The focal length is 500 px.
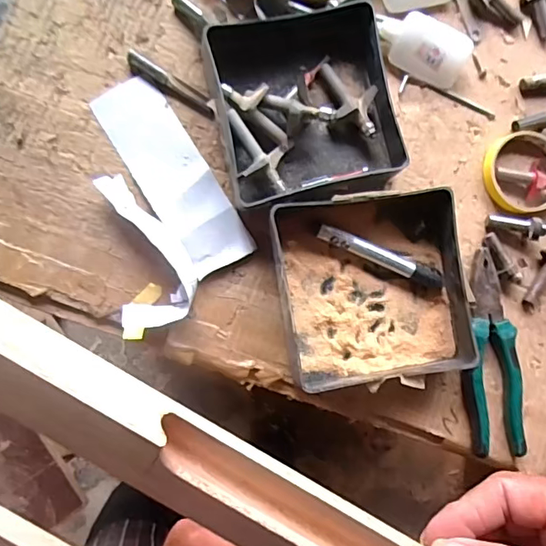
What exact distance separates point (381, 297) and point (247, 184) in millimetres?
168

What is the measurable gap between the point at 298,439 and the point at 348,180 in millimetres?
860

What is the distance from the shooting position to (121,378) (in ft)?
0.752

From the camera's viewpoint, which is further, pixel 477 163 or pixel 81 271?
pixel 477 163

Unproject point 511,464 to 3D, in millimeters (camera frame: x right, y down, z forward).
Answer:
(234, 187, 490)

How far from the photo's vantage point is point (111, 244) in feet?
1.516

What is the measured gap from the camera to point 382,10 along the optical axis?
505 mm

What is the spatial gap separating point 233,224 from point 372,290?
14.8 cm

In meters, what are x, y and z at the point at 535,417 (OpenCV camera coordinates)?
(0.262, 0.144, 0.500)

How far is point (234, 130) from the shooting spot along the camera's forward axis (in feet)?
1.466

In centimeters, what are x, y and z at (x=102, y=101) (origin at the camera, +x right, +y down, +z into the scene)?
(-15.9, -16.1, 46.9)

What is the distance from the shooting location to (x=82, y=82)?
46.9cm

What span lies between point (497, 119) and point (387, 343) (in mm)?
256

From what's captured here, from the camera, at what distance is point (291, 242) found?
473 mm

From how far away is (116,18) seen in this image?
47.3 centimetres

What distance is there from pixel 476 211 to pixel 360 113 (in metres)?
0.156

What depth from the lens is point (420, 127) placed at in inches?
19.76

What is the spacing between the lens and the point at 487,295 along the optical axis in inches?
19.15

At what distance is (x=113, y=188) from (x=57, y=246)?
0.073m

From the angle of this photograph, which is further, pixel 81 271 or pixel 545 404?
pixel 545 404
